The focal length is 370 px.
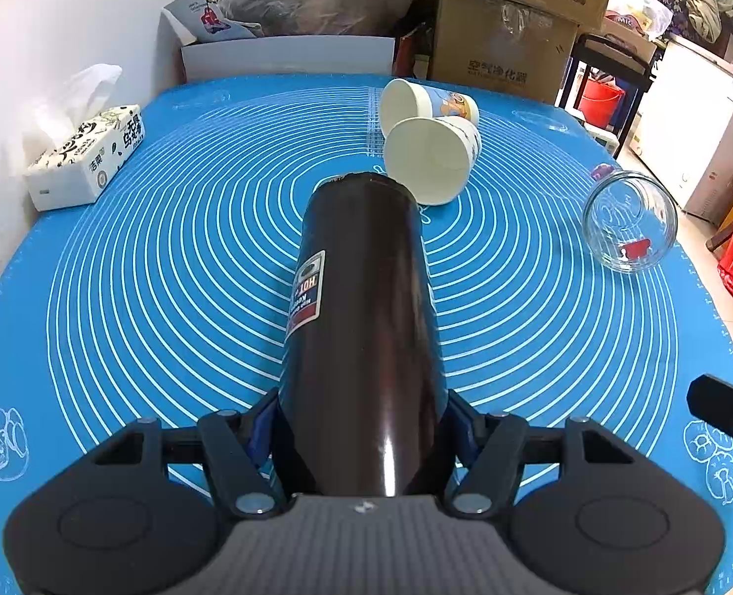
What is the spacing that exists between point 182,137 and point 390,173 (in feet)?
0.84

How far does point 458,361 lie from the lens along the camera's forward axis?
0.650 feet

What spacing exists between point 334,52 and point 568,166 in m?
0.38

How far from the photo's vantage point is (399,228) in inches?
6.33

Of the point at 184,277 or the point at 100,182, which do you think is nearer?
the point at 184,277

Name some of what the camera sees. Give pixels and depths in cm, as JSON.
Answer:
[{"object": "tissue box", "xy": [86, 156], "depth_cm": 24.7}, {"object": "dark brown cylindrical cup", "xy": [361, 322], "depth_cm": 12.2}, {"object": "blue mat", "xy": [165, 281], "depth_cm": 22.1}]

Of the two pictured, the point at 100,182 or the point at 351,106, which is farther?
the point at 351,106

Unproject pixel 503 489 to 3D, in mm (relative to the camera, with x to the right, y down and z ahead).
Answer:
(27, 37, 62)

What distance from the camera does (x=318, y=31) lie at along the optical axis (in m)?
0.48

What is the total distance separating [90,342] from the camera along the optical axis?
0.18m

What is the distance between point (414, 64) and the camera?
57.8cm

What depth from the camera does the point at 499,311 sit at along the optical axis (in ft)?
0.73

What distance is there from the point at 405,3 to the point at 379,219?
634 millimetres

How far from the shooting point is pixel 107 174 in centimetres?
28.7

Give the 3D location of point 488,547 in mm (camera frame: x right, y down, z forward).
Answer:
(19, 39, 46)

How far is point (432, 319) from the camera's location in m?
0.14

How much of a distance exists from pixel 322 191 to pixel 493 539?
16.9 cm

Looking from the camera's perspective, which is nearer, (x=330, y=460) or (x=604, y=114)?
(x=330, y=460)
